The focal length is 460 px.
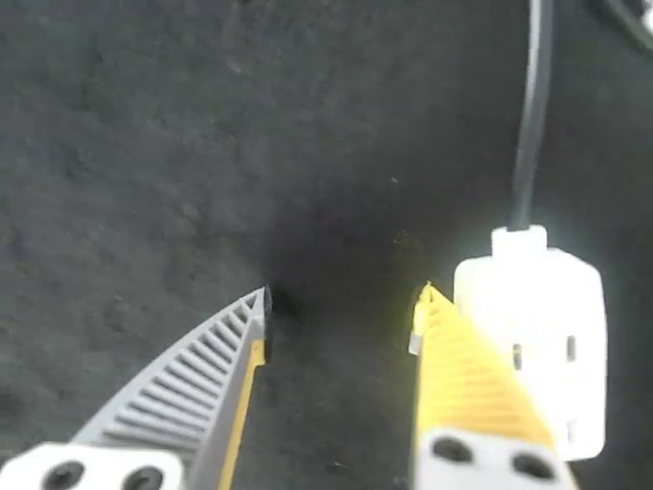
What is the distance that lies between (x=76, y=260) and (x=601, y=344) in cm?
12.3

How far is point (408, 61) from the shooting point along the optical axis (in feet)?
0.316

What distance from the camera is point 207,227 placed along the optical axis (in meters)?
0.111

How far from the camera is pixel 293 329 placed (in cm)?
11.9

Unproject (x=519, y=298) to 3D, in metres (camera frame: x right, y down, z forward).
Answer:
(0.046, 0.014, 0.104)

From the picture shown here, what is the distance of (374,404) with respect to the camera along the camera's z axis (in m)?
0.124

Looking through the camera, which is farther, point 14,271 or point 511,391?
point 14,271

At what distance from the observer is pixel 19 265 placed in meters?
0.114

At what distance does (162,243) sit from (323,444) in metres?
0.070

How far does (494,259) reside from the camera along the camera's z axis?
0.108 m

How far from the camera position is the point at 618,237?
10.8cm

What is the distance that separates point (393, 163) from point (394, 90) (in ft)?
0.052

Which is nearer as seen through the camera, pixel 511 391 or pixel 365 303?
pixel 511 391

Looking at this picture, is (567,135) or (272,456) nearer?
(567,135)

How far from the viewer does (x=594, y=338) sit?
10.3 cm

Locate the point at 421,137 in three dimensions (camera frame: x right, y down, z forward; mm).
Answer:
(24, -22, 103)

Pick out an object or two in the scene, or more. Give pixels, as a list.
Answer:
- black cord (531, 113)
